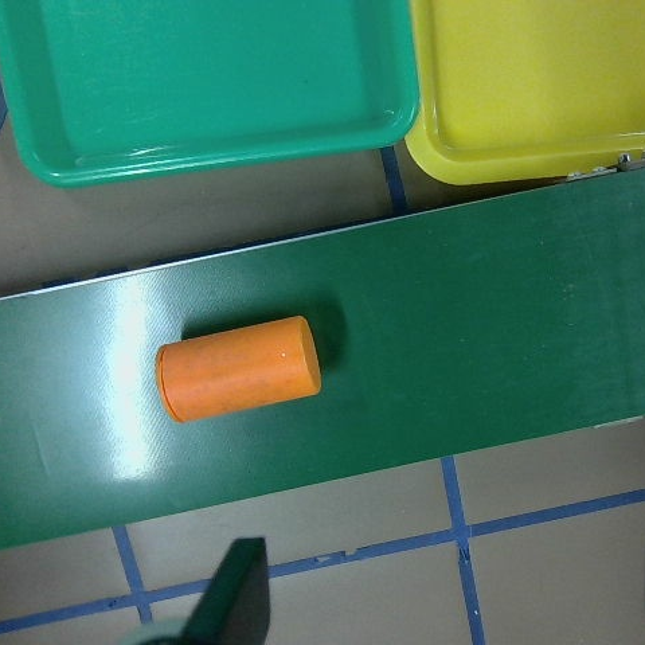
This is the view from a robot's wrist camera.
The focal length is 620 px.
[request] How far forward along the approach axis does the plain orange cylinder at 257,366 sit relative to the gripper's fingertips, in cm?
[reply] 17.9 cm
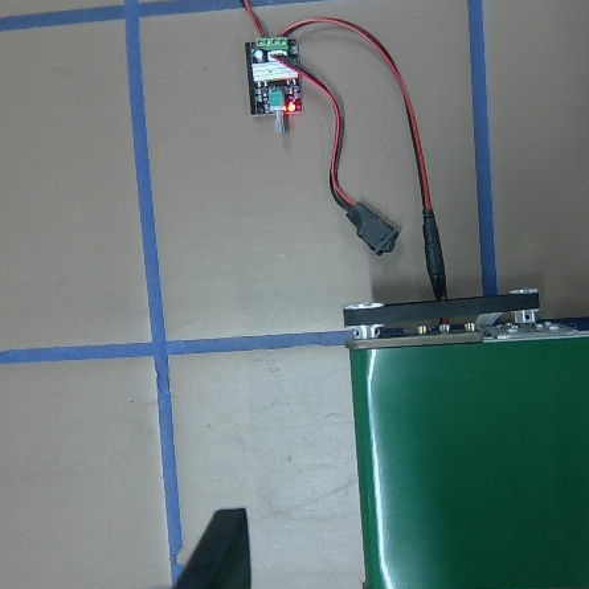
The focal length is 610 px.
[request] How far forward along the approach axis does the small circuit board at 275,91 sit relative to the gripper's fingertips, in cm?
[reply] 27.7 cm
